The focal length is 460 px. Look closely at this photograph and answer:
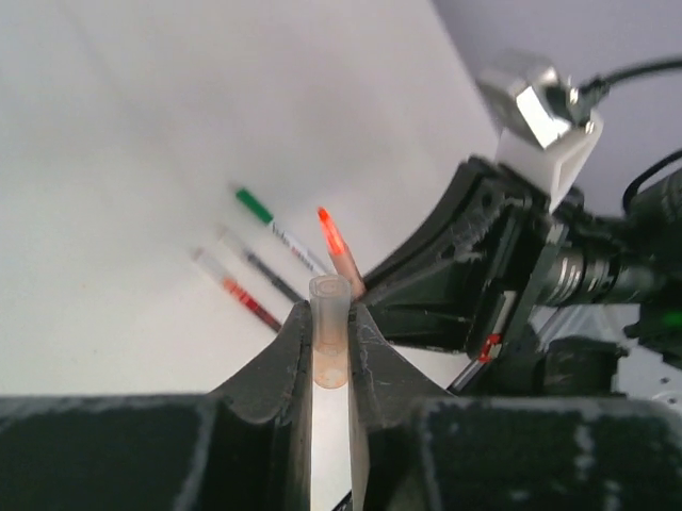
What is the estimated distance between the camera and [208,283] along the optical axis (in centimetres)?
39.7

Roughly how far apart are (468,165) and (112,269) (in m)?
0.28

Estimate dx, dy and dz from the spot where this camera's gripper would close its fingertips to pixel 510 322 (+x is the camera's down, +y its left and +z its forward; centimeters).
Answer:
(1.7, -9.4, 9.6)

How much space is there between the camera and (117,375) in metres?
0.34

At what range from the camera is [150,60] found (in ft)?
1.36

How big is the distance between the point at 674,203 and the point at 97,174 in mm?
390

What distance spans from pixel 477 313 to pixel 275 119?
1.036 ft

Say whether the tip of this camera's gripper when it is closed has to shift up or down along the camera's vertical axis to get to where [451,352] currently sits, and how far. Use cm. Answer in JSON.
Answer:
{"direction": "down", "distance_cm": 3.8}

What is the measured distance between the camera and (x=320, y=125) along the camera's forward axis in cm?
50.4

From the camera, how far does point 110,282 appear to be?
1.161ft

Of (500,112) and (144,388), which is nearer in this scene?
(500,112)

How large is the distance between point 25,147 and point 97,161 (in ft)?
0.16

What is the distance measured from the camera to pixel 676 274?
9.62 inches

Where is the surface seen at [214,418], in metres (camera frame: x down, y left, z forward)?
(0.013, 0.010, 0.036)

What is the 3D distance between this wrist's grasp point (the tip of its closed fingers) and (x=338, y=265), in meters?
0.09

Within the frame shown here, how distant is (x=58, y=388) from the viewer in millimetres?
320

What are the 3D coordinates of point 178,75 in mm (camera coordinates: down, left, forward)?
(-169, 152, 425)

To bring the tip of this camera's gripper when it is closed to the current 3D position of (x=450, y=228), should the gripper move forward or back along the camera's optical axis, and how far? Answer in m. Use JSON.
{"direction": "forward", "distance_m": 0.098}

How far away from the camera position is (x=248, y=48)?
0.47m

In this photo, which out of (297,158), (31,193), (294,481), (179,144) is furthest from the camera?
(297,158)

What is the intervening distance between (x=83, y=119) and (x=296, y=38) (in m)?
0.25

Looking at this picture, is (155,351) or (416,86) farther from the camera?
(416,86)

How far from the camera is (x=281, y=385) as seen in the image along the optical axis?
8.1cm

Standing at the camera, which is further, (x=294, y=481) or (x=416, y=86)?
(x=416, y=86)

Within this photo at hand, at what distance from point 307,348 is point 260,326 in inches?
12.58

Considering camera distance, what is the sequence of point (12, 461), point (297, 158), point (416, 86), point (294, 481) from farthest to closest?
point (416, 86) > point (297, 158) > point (294, 481) > point (12, 461)

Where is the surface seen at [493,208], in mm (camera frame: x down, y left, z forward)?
(-23, -75, 226)
